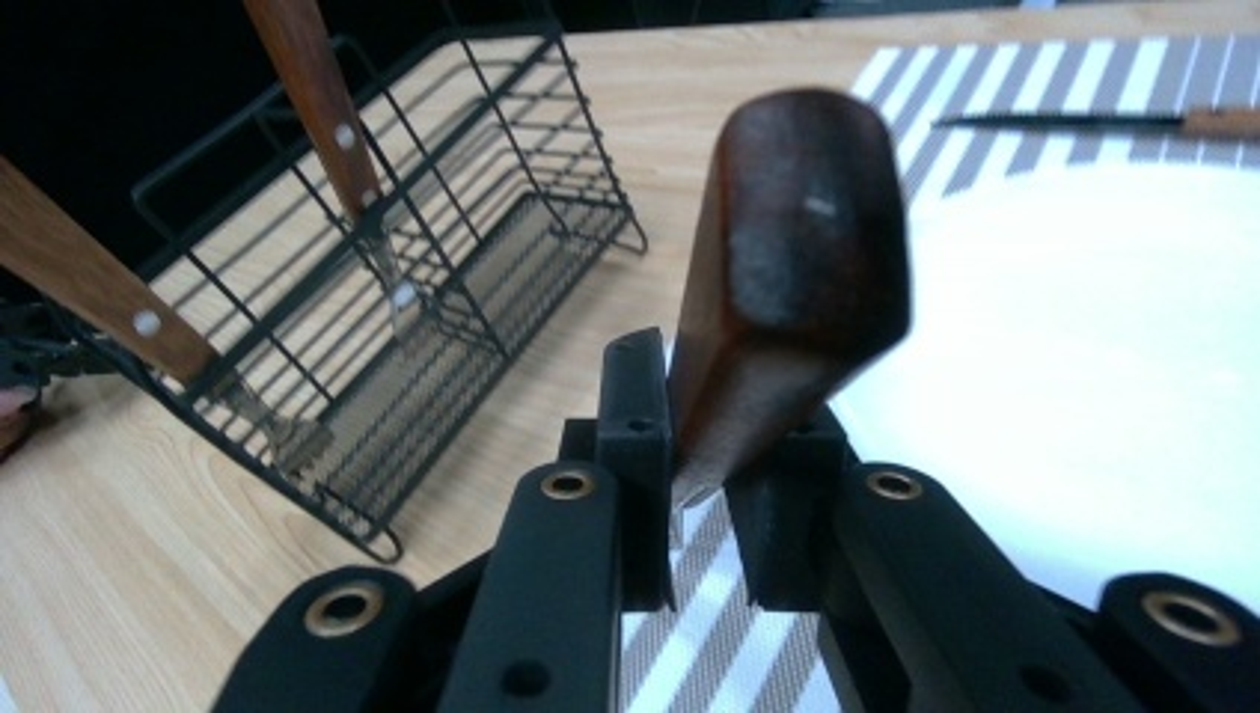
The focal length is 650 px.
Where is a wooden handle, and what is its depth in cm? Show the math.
Position in the image: (54, 256)
Edge pixels: (66, 305), (109, 257)
Size in pixels = √((109 − 66)² + (305 − 257)²) = 64 px
Physical size ≈ 1.4 cm
Distance from the camera = focal length × physical size / size in pixels = 650 × 1.4 / 64 = 14.2 cm
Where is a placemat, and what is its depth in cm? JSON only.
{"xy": [714, 658], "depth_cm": 20.8}
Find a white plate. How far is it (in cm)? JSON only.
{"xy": [1062, 393], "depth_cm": 22.7}
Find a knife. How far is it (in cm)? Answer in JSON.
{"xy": [1225, 126], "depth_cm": 27.6}
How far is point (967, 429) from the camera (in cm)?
22.9
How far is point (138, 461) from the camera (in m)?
0.383
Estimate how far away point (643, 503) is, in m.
0.078
